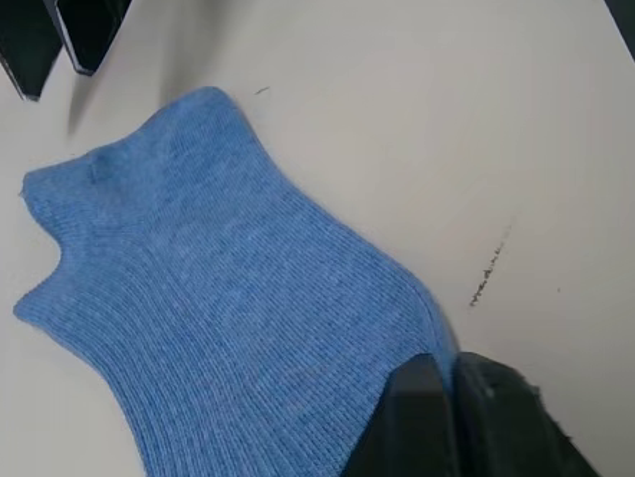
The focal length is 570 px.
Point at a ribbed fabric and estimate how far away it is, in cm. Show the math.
Pixel: (244, 326)
Edges: (133, 433), (415, 281)
Apparent size = sqrt((415 - 133)**2 + (433 - 281)**2) = 320 px
Real size ~ 7.5 cm
Distance from the camera = focal length * real size / apparent size = 570 * 7.5 / 320 = 13.4 cm
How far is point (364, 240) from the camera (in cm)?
12.9
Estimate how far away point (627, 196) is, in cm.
11.6
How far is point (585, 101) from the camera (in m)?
0.130
